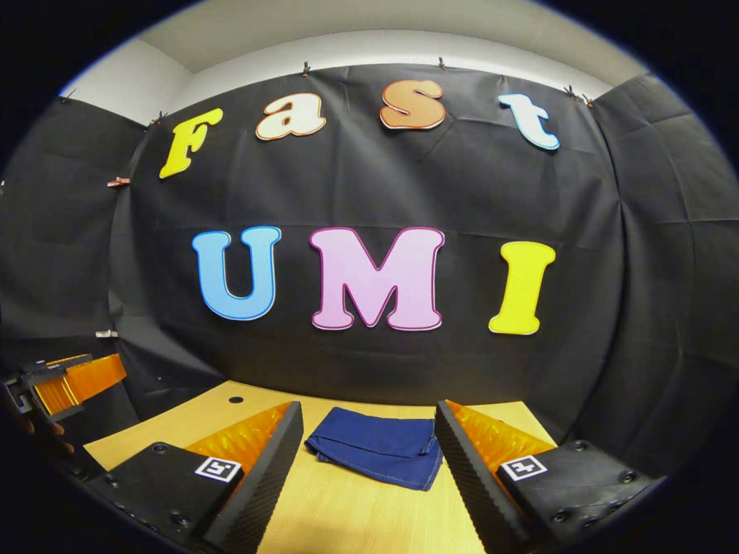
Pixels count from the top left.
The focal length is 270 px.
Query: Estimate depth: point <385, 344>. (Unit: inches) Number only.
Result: 25.1
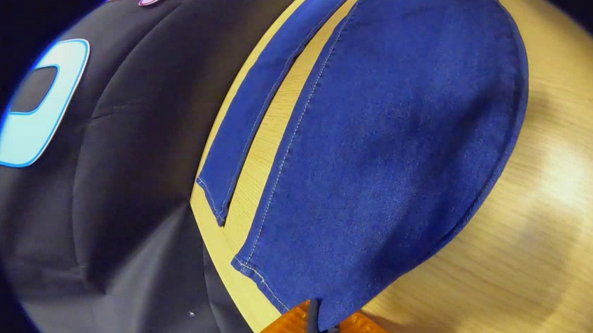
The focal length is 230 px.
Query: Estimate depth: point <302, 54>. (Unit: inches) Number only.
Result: 11.2
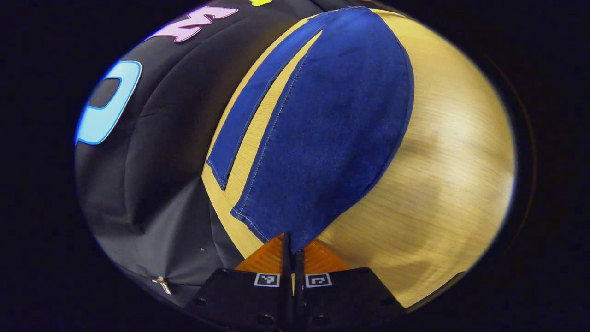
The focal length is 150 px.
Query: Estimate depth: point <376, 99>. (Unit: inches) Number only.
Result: 4.0
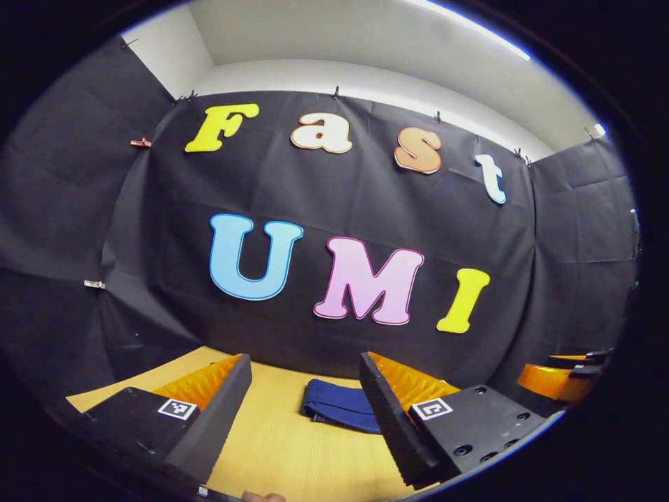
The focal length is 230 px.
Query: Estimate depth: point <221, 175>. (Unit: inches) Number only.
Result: 24.3
